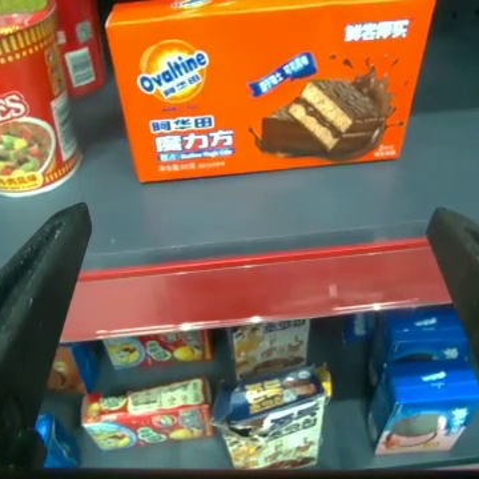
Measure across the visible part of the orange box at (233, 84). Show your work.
Actual size ≈ 17.2 cm
Edge pixels: (120, 94), (420, 69)
Apparent size = √((420 − 120)² + (94 − 69)²) = 301 px
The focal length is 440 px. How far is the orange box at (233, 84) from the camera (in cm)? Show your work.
Distance from the camera = focal length × actual size ÷ apparent size = 440 × 17.2 ÷ 301 = 25.1 cm
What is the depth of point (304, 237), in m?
0.246
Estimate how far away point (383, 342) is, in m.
0.543
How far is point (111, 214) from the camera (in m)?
0.269
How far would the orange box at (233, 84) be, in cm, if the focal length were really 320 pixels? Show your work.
Distance from the camera = focal length × actual size ÷ apparent size = 320 × 17.2 ÷ 301 = 18.3 cm
